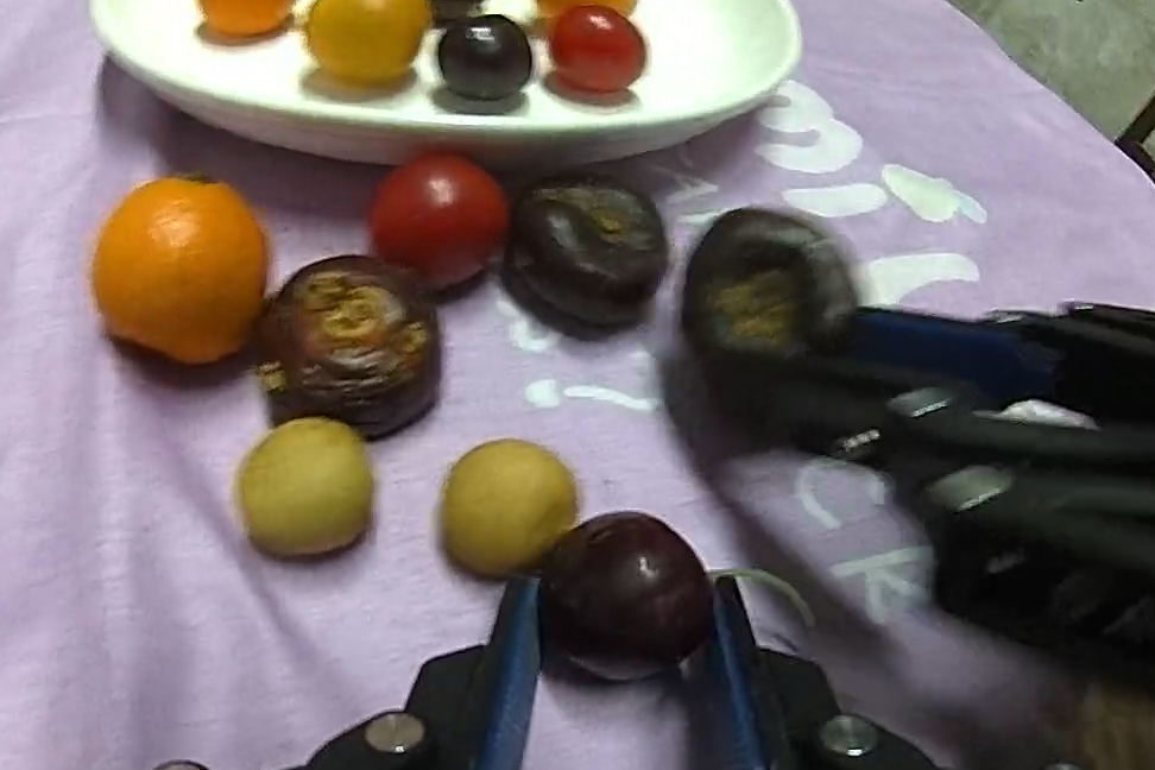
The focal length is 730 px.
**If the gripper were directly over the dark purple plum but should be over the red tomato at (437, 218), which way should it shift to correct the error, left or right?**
Left.

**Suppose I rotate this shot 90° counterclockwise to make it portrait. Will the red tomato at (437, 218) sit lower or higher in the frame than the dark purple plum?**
Lower.

